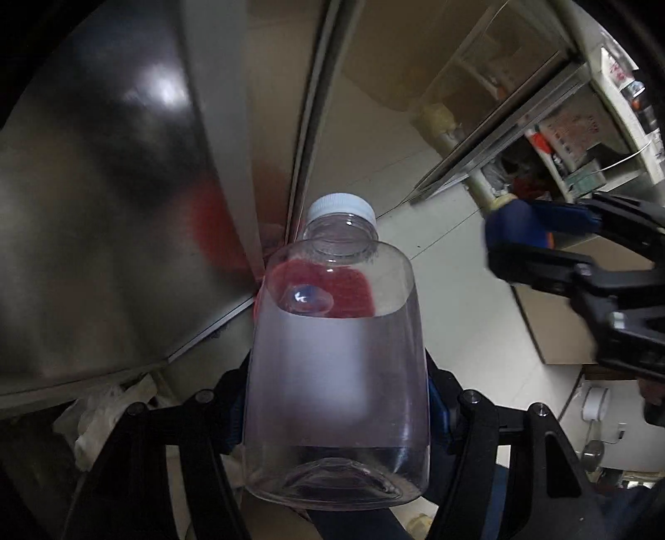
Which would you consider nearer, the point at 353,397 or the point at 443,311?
the point at 353,397

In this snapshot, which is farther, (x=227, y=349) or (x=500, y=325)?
(x=500, y=325)

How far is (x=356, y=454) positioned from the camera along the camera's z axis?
0.065 metres

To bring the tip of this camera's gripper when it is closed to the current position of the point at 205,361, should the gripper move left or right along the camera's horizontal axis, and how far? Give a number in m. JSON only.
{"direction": "left", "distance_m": 0.316}

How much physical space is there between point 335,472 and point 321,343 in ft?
0.142

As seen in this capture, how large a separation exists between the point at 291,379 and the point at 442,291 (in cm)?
79.7

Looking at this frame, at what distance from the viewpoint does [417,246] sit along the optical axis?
2.591ft

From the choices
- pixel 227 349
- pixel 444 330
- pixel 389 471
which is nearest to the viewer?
pixel 389 471

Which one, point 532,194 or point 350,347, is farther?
point 532,194

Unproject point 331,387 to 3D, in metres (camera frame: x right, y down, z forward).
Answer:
(-0.001, 0.035, 0.075)

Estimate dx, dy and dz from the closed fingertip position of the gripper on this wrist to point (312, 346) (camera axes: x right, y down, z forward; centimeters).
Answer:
(-0.7, -1.2, -4.9)

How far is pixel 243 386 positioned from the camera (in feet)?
0.280

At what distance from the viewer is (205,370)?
21.12 inches

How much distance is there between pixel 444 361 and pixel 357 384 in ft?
2.558

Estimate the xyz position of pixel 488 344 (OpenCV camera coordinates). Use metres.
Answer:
(0.571, 0.244, 0.797)

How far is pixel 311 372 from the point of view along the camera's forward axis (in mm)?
78

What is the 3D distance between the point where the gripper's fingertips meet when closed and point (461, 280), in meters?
0.819

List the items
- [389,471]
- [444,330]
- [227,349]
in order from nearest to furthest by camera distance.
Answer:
[389,471]
[227,349]
[444,330]

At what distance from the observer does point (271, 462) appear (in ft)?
0.216

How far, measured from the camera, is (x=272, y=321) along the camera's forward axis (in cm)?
9.1

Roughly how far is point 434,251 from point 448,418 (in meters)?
0.807

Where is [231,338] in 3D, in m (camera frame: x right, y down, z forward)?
(-0.252, 0.147, 0.574)

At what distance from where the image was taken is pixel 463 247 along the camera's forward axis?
33.39 inches

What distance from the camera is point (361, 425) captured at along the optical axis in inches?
2.74

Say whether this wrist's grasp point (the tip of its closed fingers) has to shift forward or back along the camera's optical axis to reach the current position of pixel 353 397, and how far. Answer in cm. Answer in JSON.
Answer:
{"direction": "back", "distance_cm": 5.7}

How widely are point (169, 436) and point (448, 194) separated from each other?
103.1 centimetres

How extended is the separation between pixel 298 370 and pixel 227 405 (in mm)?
30
